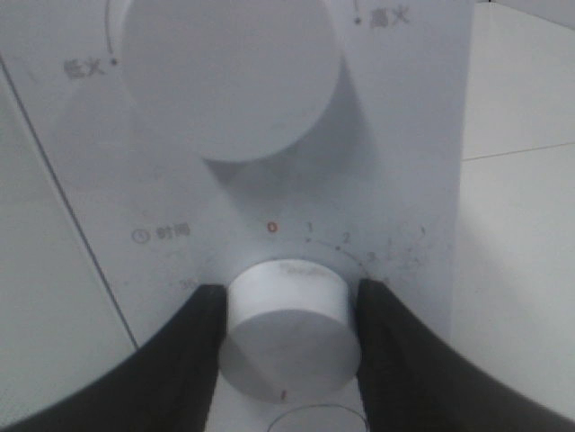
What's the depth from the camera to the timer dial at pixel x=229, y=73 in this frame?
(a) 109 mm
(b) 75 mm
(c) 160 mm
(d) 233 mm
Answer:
(b) 75 mm
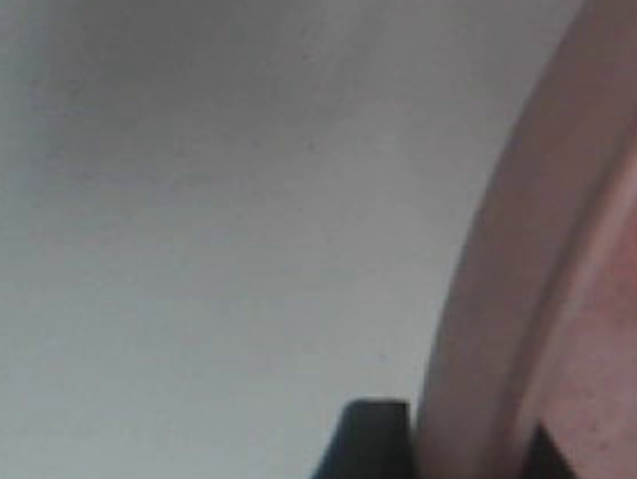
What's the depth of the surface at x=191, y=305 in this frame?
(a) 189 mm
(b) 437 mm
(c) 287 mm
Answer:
(a) 189 mm
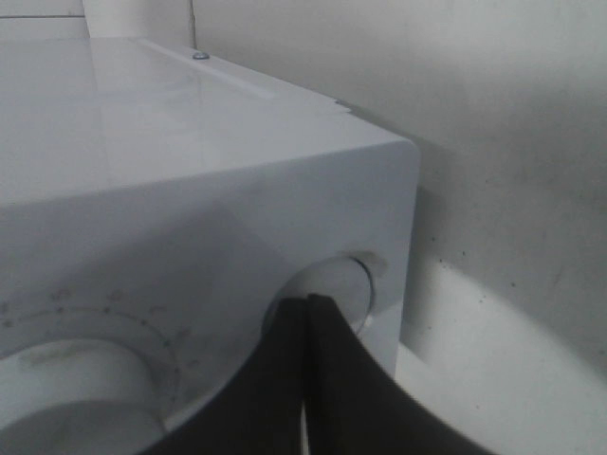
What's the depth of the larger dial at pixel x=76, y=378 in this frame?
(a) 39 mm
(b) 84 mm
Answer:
(b) 84 mm
